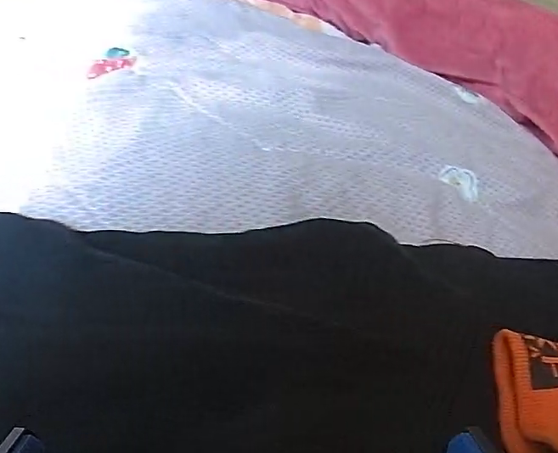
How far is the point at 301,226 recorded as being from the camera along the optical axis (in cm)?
25.0

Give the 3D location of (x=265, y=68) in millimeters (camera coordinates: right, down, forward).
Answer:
(-10, -133, 426)

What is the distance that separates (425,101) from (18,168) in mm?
363

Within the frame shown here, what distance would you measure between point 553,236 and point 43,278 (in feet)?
1.125

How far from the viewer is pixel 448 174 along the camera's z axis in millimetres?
368

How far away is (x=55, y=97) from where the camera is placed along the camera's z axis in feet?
1.040

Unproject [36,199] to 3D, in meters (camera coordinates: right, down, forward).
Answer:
(-0.116, -0.015, 0.234)

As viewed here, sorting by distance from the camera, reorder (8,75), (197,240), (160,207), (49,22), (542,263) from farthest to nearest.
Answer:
(49,22)
(8,75)
(542,263)
(160,207)
(197,240)

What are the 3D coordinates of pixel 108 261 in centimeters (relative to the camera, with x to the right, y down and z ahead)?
(-6.6, 1.3, 19.6)

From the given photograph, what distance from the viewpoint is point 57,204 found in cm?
23.5

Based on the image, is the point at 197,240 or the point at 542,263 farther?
the point at 542,263

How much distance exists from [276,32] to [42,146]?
303mm

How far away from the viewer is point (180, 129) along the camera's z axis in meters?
0.312

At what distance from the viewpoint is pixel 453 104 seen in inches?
19.16

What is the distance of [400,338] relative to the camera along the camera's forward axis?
0.211 metres

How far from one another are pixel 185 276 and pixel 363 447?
96 mm

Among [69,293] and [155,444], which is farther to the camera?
[69,293]

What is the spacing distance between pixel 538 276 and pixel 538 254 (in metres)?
0.049

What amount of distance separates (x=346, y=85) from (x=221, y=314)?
1.004 feet

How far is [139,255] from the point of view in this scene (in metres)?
0.209

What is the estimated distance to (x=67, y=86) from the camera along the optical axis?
33.1 cm

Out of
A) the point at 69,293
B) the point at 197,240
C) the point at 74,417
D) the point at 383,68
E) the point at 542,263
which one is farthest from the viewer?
the point at 383,68

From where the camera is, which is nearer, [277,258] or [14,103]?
[277,258]
